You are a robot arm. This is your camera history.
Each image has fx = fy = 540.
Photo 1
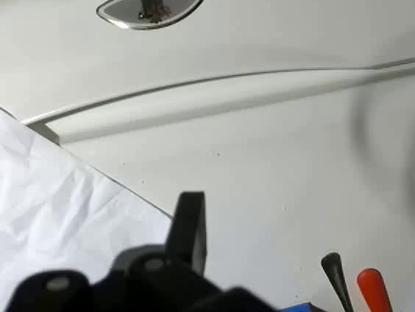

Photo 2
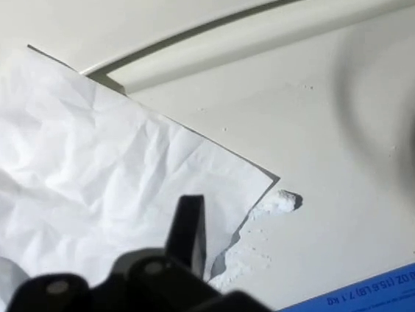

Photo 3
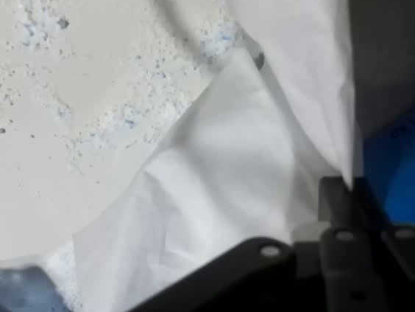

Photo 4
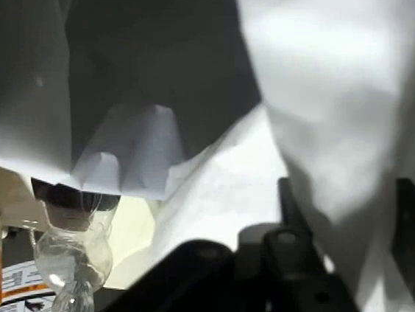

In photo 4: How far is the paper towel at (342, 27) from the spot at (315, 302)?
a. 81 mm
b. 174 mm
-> a. 81 mm
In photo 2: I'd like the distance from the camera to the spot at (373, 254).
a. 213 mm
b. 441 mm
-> b. 441 mm
